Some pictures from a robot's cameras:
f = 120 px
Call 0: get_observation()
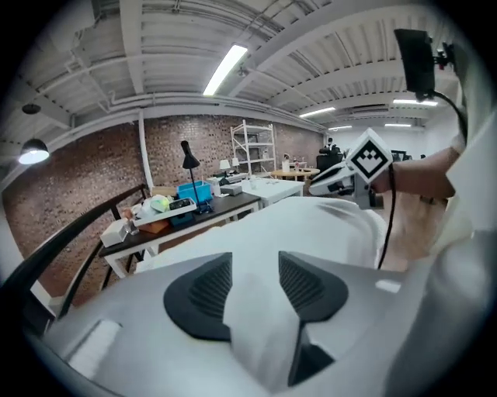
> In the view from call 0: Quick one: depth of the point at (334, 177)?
23 cm
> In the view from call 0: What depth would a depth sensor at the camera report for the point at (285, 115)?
368 cm
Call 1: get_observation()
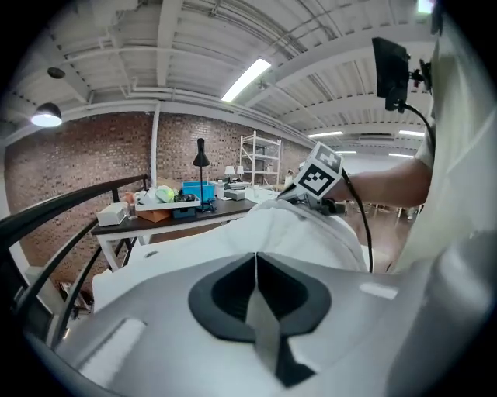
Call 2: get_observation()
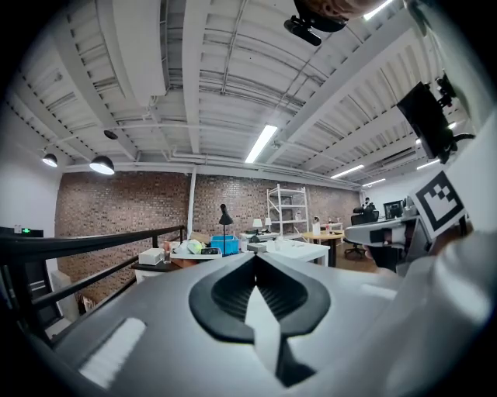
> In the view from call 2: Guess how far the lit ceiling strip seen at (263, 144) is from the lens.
196 cm
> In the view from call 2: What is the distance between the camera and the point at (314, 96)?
143 cm
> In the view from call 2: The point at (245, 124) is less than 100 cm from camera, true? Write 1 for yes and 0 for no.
0
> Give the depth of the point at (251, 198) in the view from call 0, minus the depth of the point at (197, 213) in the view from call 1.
22 cm
